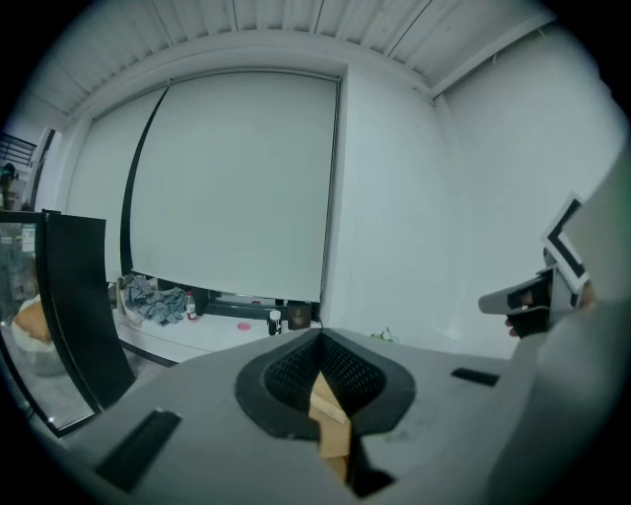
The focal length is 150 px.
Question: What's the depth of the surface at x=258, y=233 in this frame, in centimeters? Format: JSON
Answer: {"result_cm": 89}

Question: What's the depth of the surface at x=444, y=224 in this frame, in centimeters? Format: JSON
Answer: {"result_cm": 96}

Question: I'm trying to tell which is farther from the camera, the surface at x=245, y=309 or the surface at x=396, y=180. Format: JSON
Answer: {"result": "surface at x=245, y=309"}

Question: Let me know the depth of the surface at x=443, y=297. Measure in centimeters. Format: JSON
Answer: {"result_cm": 99}

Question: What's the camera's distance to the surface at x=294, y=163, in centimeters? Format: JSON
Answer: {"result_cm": 89}

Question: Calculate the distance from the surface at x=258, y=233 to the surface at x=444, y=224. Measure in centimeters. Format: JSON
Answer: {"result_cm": 137}

